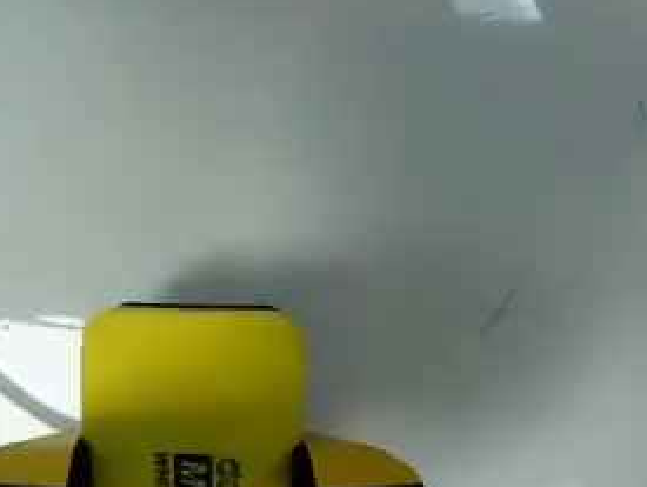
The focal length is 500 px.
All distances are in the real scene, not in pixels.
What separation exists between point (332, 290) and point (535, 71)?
12.0cm

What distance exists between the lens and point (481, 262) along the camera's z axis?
169 mm

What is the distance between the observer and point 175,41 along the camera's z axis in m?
0.152

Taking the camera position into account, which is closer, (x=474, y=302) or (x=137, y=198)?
(x=137, y=198)

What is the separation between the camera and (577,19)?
0.615 feet

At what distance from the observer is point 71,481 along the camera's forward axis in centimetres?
7.5

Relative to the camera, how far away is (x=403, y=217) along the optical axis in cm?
16.4

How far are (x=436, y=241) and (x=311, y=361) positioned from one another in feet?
0.187

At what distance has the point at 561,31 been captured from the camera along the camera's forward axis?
7.27 inches

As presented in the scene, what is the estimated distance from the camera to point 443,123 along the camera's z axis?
16.9 centimetres

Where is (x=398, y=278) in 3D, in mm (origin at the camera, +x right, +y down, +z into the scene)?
(25, 12, 163)

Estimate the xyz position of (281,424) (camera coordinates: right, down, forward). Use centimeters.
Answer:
(-0.8, 3.8, 10.0)

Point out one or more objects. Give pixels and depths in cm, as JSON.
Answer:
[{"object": "yellow eraser", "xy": [191, 483], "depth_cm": 9.4}]

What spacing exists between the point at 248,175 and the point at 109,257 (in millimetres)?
51

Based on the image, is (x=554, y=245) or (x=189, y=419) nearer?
(x=189, y=419)

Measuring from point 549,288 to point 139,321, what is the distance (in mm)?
147

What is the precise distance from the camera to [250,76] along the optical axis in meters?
0.156
